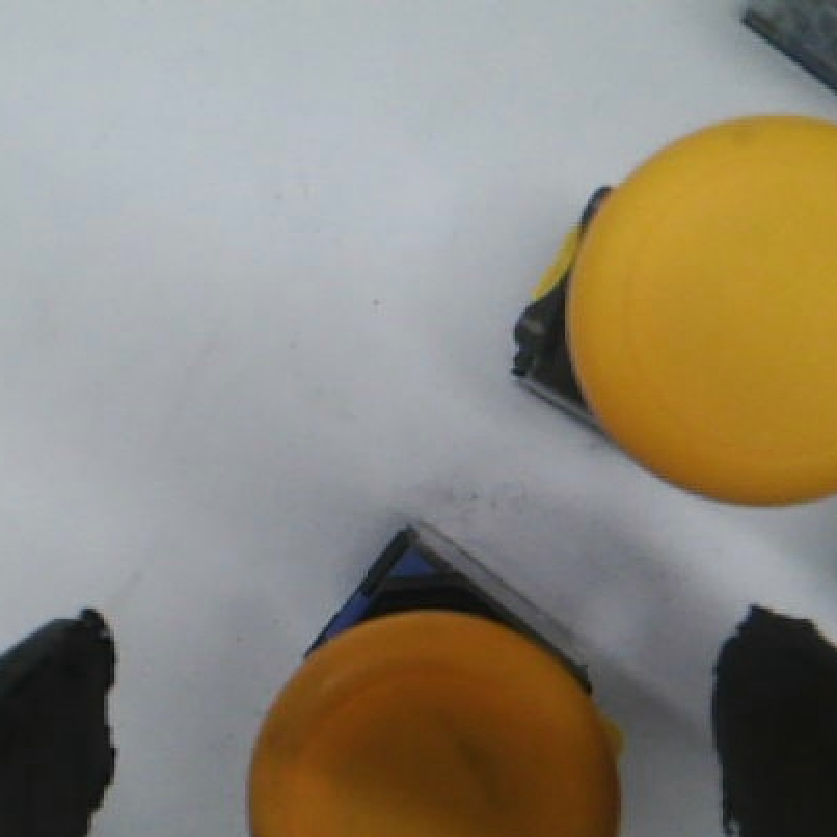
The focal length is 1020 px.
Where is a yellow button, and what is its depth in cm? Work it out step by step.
Pixel: (767, 300)
Endpoints: (768, 117), (768, 503)
Apparent span = 503 - 117 = 386 px
True span ~ 3.8 cm
Distance from the camera = focal length * true span / apparent span = 1020 * 3.8 / 386 = 10.0 cm
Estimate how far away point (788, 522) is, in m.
0.173
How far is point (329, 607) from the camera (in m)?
0.177
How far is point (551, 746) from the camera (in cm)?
10.2
